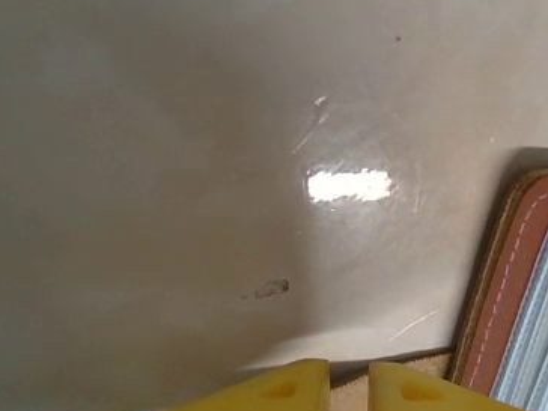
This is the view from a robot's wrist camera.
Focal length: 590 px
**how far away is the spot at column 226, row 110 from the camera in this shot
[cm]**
8

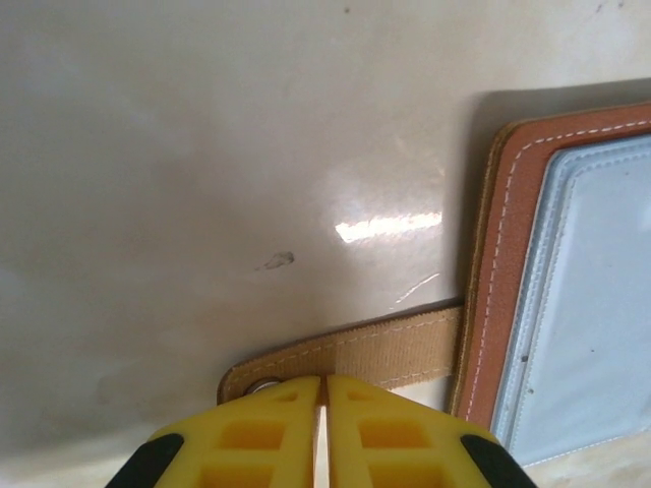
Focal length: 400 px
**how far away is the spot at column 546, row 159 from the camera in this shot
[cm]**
8

